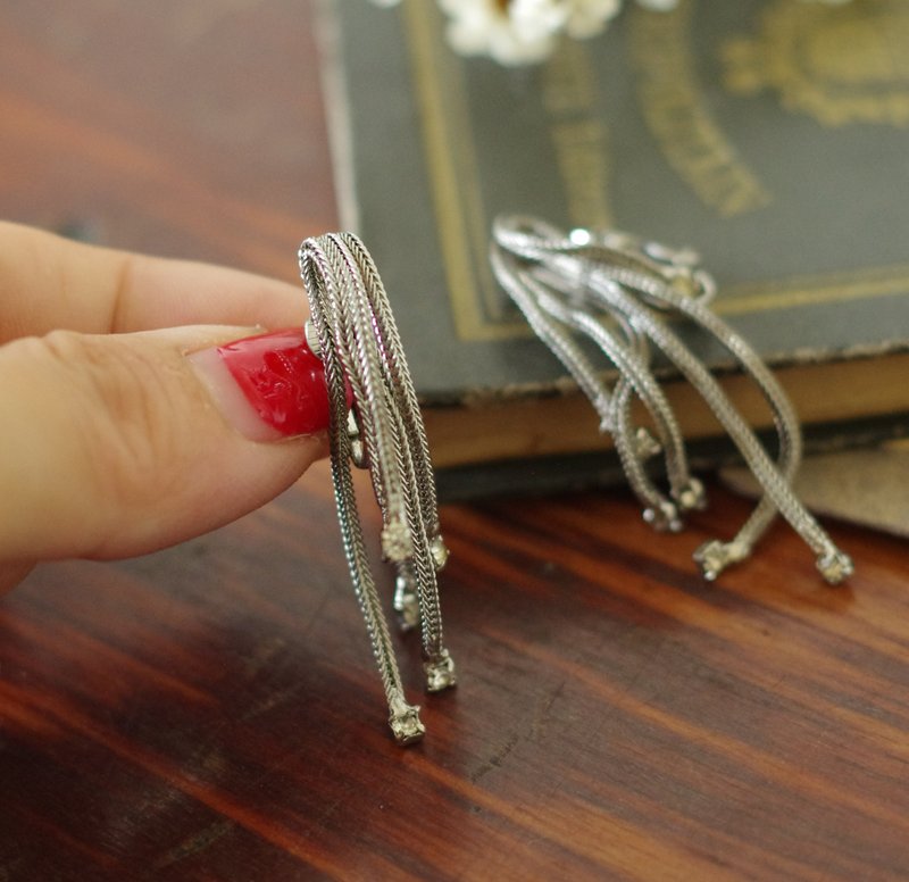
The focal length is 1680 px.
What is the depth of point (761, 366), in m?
0.21
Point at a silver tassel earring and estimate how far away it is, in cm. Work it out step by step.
Position in the image: (385, 451)
Endpoints: (335, 233), (422, 733)
Span in the image = sqrt((422 - 335)^2 + (733 - 233)^2) = 508 px
Real span: about 5.8 cm
Distance from the camera = focal length * real span / span in the image = 1680 * 5.8 / 508 = 19.2 cm
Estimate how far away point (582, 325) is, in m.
0.21
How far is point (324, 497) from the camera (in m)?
0.23
